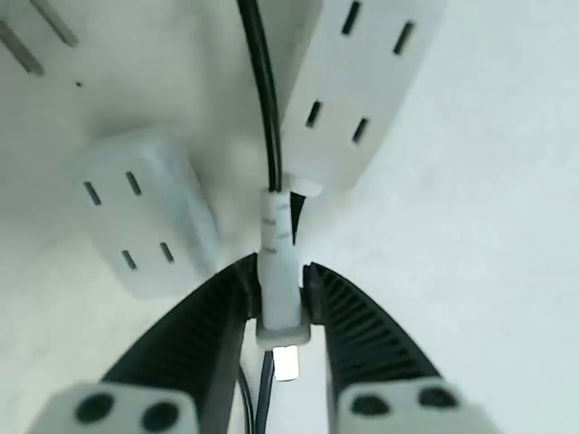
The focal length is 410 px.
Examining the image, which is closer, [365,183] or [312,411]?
[365,183]

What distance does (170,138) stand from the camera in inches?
4.52

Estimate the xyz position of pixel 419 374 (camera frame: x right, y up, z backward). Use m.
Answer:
(0.025, -0.032, -0.083)

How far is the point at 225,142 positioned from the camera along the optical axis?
0.123 meters

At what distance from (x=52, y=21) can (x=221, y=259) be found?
0.272 ft

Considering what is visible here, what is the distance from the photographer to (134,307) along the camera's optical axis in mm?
149

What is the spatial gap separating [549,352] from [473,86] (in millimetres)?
110

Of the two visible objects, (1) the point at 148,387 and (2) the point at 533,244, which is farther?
(2) the point at 533,244

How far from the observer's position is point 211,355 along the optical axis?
89 mm

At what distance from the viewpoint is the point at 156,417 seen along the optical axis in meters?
0.069

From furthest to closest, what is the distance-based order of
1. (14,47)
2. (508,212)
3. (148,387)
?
(508,212), (14,47), (148,387)

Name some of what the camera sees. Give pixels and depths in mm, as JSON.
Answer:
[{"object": "white two-prong plug", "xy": [279, 272], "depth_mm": 117}]

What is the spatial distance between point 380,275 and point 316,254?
0.079ft

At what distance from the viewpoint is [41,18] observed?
0.354ft

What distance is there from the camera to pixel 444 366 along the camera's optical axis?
162 mm

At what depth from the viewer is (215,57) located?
4.43 inches

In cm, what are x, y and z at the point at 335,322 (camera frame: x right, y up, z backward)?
(0.9, -2.6, -10.2)

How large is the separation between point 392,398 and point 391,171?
72 millimetres
